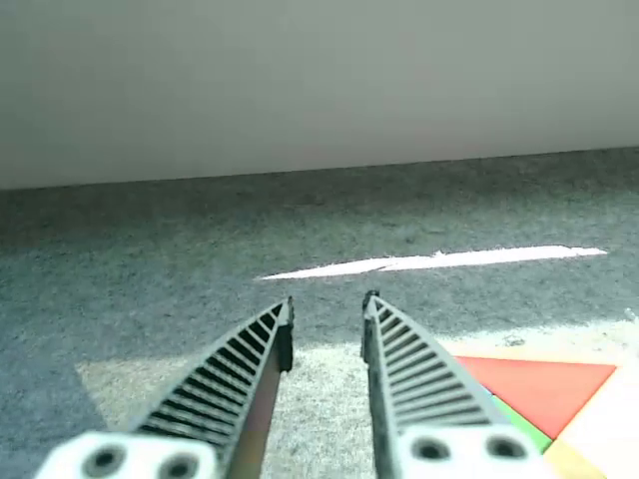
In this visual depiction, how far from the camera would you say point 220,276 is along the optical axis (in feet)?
1.155

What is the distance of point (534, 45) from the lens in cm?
42.4

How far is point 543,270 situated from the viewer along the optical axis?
1.116ft

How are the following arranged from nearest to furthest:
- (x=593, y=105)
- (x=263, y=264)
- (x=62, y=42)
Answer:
1. (x=263, y=264)
2. (x=62, y=42)
3. (x=593, y=105)

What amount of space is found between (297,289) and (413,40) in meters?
0.256

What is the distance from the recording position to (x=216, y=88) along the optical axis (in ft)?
1.417

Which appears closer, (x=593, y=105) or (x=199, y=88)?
(x=199, y=88)

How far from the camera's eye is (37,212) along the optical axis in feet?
1.454

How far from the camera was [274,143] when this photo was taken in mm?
468

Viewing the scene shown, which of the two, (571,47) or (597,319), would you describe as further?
(571,47)

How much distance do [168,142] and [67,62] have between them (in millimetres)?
109

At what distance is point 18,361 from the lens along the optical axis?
295 mm

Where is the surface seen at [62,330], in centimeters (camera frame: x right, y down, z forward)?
(-17.8, 6.3, 31.5)

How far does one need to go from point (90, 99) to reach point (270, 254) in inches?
9.40

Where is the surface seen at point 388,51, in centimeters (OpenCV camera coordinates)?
(6.5, -17.5, 42.0)

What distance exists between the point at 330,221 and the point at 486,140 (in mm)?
202

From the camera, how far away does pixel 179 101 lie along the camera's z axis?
0.438 m

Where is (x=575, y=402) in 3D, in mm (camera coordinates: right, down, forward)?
(138, 87, 243)

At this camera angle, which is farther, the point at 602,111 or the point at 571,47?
the point at 602,111

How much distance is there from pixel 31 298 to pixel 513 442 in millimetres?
367

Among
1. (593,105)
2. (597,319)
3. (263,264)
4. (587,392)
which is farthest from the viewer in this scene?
(593,105)

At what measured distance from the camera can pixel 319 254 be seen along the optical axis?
1.206 feet

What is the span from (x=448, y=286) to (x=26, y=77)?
0.418 metres
